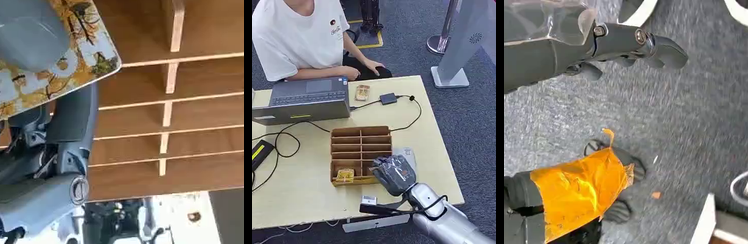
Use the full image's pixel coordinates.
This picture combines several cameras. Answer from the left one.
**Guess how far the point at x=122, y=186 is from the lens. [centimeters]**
27.1 centimeters

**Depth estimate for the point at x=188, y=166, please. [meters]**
0.272 meters

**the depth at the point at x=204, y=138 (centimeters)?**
25.0 centimeters

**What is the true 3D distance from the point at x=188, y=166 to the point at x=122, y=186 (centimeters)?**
4.7 centimeters

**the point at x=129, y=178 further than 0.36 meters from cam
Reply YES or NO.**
NO

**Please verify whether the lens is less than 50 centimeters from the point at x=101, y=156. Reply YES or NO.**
YES

